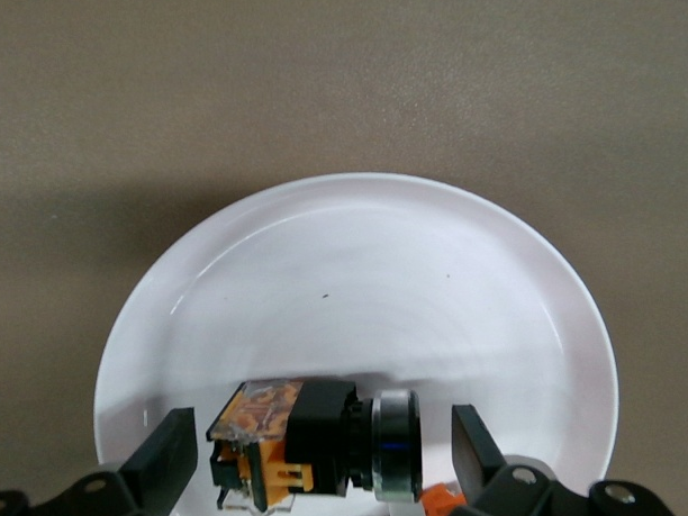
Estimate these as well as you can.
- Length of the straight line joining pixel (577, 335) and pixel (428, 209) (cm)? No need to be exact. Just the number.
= 7
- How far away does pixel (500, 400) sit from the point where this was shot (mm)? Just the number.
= 170
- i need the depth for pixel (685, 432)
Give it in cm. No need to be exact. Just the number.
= 18
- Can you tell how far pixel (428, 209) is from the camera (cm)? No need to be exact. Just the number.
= 15
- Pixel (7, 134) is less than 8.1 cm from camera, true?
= nope
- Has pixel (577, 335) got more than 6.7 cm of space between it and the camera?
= yep
